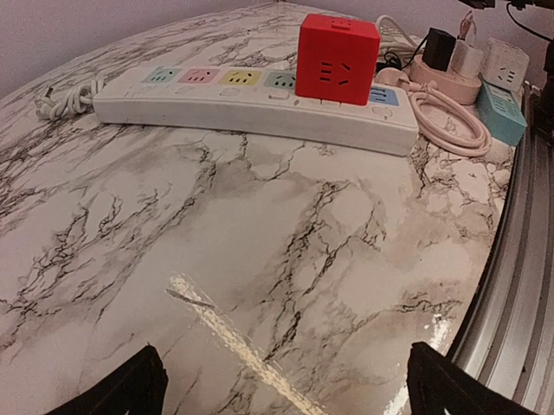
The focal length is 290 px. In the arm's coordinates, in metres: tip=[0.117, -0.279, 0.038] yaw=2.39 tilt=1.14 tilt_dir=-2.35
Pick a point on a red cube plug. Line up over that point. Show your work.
Red cube plug: at (338, 47)
Going straight down, the gripper lands at: (281, 378)
Error right in the image: about 0.039 m
Error up in the image: about 0.187 m
Image right, in the arm's axes = (cos(yaw), sin(yaw)) = (cos(2.39), sin(2.39)) = (-0.731, 0.683)
Image up, in the arm's axes = (-sin(yaw), cos(yaw)) = (-0.683, -0.731)
Move = error right * image right + error up * image up = 0.039 * (-0.731, 0.683) + 0.187 * (-0.683, -0.731) = (-0.156, -0.110) m
New position = tip + move = (0.117, -0.279) + (-0.156, -0.110) = (-0.039, -0.389) m
Distance to move = sqrt((-0.156)^2 + (-0.110)^2) = 0.191 m
Lined up to begin with (within 0.02 m)? 0.191 >= 0.02, so no
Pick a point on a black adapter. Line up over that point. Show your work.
Black adapter: at (441, 42)
Going straight down, the gripper lands at: (281, 378)
Error right in the image: about 0.196 m
Error up in the image: about 0.319 m
Image right, in the arm's axes = (cos(yaw), sin(yaw)) = (cos(2.39), sin(2.39)) = (-0.731, 0.683)
Image up, in the arm's axes = (-sin(yaw), cos(yaw)) = (-0.683, -0.731)
Move = error right * image right + error up * image up = 0.196 * (-0.731, 0.683) + 0.319 * (-0.683, -0.731) = (-0.361, -0.099) m
New position = tip + move = (0.117, -0.279) + (-0.361, -0.099) = (-0.244, -0.378) m
Distance to move = sqrt((-0.361)^2 + (-0.099)^2) = 0.374 m
Lined up to begin with (within 0.02 m)? 0.374 >= 0.02, so no
